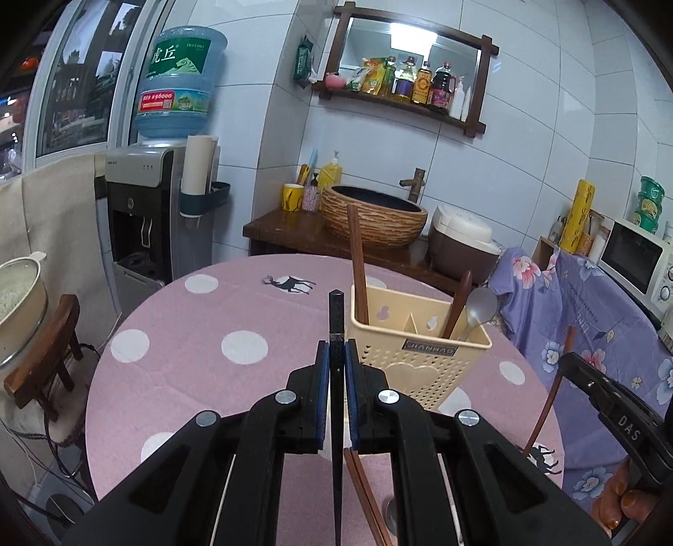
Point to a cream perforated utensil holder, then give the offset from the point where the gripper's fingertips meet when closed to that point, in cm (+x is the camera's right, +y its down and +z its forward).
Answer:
(421, 353), offset (7.5, 3.0, 8.4)

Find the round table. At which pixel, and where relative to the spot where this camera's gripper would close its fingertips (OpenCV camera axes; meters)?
[189, 336], offset (-0.222, 0.049, 0.208)

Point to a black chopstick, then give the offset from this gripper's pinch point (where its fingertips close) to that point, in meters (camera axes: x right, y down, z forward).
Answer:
(335, 319), offset (0.000, -0.016, -0.007)

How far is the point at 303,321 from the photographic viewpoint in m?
0.438

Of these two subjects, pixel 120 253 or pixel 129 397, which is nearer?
pixel 129 397

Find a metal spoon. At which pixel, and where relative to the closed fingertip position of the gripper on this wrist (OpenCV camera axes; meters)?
(478, 309), offset (0.149, -0.005, 0.112)

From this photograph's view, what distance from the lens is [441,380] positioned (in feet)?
0.766

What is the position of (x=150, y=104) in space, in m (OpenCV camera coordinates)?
(-0.539, -0.512, 0.460)

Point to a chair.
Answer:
[46, 361]

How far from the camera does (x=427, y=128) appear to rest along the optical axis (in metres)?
0.940

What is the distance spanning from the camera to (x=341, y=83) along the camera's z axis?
83.9cm

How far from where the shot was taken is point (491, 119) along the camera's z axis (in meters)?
0.842

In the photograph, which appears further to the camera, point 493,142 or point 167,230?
point 493,142

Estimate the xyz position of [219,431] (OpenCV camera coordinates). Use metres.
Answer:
(-0.033, 0.042, 0.057)

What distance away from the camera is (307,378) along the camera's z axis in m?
0.086

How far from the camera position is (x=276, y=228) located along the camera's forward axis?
0.817m

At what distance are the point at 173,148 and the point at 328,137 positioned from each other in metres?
0.715

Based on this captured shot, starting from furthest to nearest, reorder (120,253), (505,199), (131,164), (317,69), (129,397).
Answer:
(505,199) → (317,69) → (120,253) → (131,164) → (129,397)

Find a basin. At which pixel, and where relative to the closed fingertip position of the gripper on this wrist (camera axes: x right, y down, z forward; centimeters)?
[374,219], offset (11.2, -21.9, 61.2)

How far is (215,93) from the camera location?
0.650 m

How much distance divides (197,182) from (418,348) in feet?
2.223

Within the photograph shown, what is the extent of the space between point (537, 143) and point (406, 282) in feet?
3.444

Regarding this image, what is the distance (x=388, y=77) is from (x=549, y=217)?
103.8 centimetres
